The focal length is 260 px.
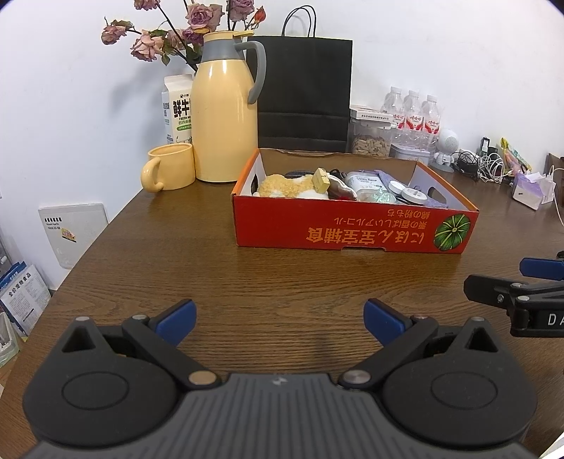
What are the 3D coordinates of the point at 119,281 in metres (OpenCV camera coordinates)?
(-0.191, 0.053, 0.267)

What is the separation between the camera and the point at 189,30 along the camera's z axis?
390 millimetres

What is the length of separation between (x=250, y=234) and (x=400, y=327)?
0.793ft

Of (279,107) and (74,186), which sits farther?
(74,186)

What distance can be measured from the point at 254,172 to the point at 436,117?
2.015 feet

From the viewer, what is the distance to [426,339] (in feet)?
0.249

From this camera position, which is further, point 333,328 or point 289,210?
point 289,210

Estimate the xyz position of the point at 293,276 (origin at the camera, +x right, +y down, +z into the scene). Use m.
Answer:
(0.014, 0.044, 0.286)

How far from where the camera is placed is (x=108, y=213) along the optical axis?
835 millimetres

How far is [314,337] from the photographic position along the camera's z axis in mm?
218

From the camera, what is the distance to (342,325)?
0.750 feet

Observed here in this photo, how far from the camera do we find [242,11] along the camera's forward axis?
0.395m

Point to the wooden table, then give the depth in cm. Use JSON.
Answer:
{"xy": [197, 258], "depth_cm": 31.1}

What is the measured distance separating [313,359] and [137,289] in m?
0.201

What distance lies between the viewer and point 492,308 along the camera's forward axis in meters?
0.228

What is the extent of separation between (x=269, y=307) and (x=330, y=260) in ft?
0.337

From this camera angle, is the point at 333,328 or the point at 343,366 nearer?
the point at 343,366

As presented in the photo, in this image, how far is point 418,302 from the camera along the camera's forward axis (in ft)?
0.815
